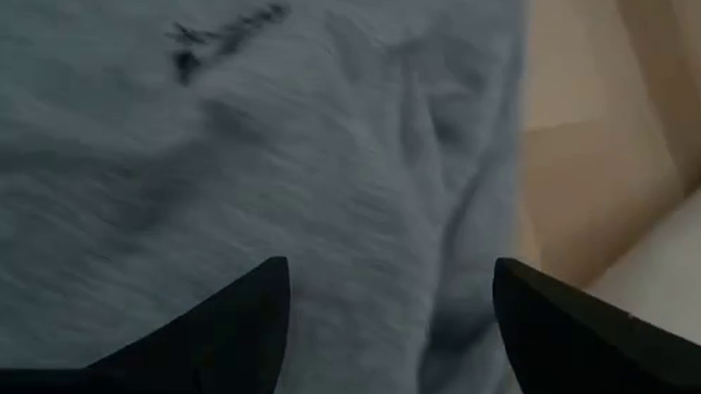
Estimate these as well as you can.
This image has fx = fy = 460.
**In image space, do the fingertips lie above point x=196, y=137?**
no

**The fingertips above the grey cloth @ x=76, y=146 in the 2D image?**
no

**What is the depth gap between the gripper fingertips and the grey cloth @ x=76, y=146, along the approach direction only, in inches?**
1.3in

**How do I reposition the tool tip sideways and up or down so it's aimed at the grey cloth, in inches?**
3.6in left; 0.9in up

